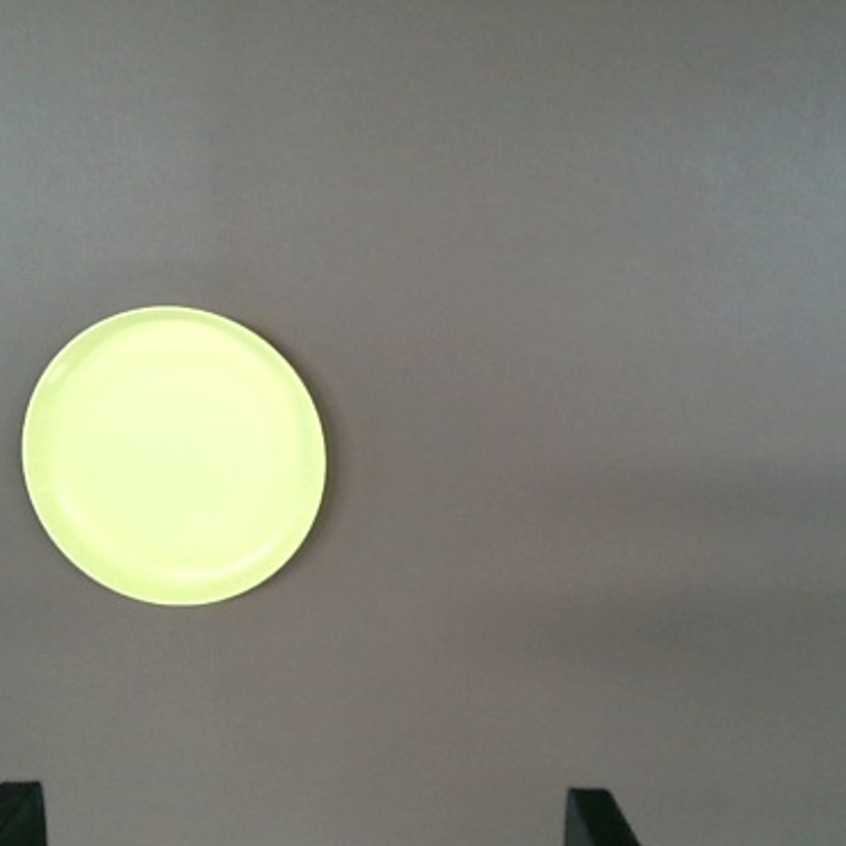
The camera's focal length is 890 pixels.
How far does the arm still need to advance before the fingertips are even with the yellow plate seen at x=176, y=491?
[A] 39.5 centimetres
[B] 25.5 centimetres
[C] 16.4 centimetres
A

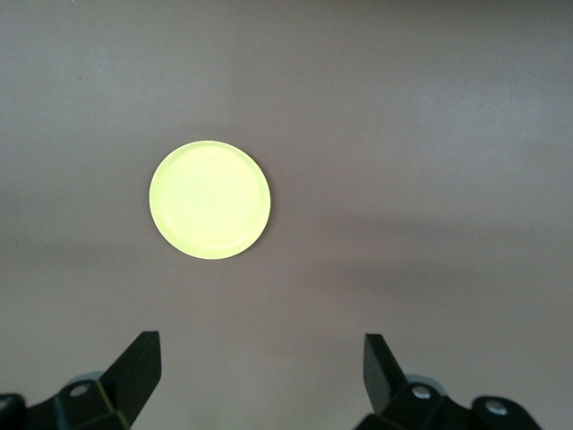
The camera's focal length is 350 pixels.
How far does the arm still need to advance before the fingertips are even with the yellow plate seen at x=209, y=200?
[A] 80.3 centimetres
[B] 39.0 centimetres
B

